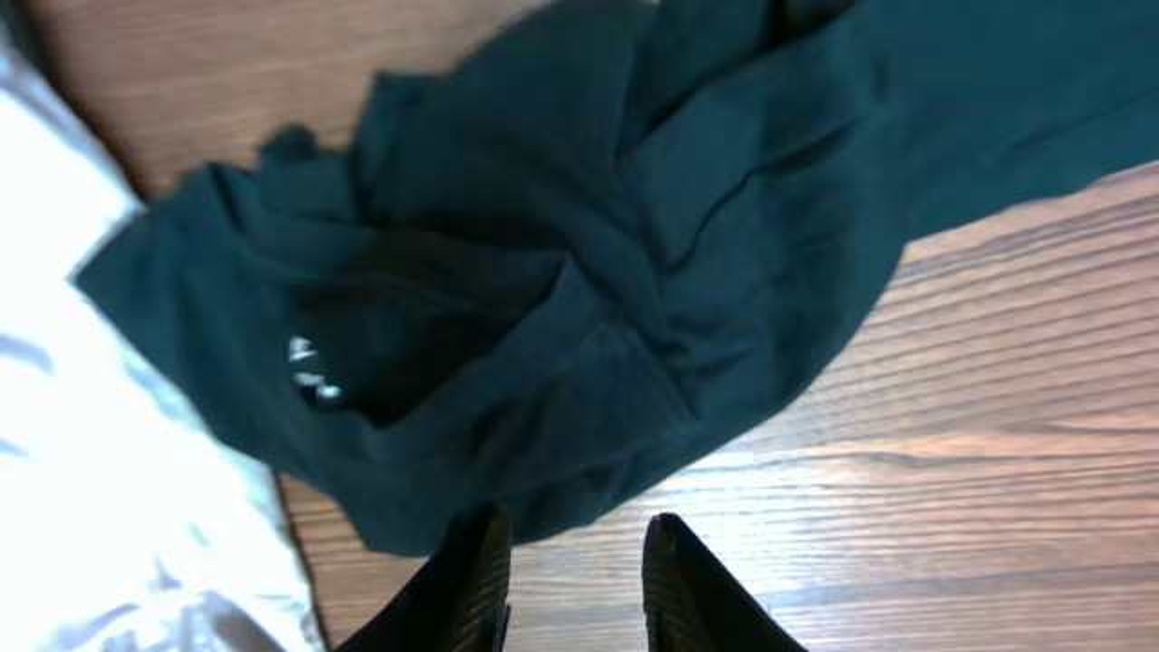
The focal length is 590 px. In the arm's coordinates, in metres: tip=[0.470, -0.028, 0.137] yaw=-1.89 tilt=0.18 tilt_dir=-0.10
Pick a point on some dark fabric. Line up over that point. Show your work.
Dark fabric: at (480, 310)
Where the gripper would land: (594, 323)
Offset right in the picture ≈ -0.042 m
Offset up in the picture ≈ 0.005 m
Picture right, in the arm's axes = (cos(yaw), sin(yaw)) = (cos(-1.89), sin(-1.89)) = (-0.314, -0.949)
Picture up, in the arm's axes = (-sin(yaw), cos(yaw)) = (0.949, -0.314)
Move = offset right × picture right + offset up × picture up = -0.042 × (-0.314, -0.949) + 0.005 × (0.949, -0.314) = (0.018, 0.038) m
Target = tip + move = (0.470, -0.028) + (0.018, 0.038) = (0.488, 0.010) m
Distance to move = √(0.018² + 0.038²) = 0.042 m
Lined up to begin with (within 0.02 m)? 0.042 ≥ 0.02, so no
